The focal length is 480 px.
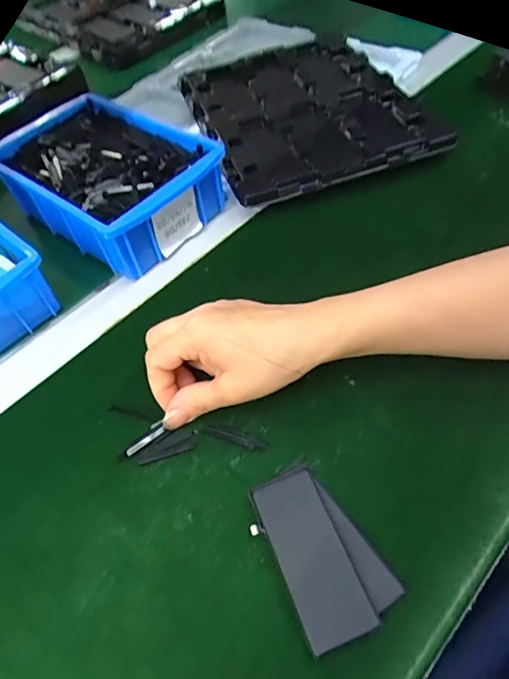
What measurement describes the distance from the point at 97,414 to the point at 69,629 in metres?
0.13

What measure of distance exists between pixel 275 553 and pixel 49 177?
14.50 inches

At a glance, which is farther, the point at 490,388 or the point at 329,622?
the point at 490,388

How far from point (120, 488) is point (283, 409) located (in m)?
0.12

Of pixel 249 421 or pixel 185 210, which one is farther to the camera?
pixel 185 210

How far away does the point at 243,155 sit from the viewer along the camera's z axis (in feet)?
1.61

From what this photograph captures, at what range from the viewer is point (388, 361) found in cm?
32.6

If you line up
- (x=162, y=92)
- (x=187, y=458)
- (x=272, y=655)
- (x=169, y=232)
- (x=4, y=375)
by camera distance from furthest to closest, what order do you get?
1. (x=162, y=92)
2. (x=169, y=232)
3. (x=4, y=375)
4. (x=187, y=458)
5. (x=272, y=655)

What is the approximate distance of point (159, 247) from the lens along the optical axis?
416mm

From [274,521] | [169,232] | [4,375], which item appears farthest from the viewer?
[169,232]

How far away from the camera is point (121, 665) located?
24.6 cm

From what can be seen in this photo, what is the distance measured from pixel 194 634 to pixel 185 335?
0.17m

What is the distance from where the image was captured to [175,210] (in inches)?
16.08

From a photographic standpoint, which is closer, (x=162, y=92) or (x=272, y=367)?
(x=272, y=367)

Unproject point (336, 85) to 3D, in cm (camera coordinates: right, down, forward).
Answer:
(10.0, -31.2, 58.4)

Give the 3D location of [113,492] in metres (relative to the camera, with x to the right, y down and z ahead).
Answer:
(-0.089, 0.097, 0.300)

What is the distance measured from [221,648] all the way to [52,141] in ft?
1.49

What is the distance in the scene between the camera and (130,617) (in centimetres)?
26.0

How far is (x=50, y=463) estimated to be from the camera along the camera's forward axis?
0.32m

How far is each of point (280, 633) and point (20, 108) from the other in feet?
2.01

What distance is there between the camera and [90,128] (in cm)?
47.5

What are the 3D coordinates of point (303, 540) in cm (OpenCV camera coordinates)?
(2.8, 11.2, 26.5)

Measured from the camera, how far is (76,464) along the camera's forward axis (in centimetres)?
31.4
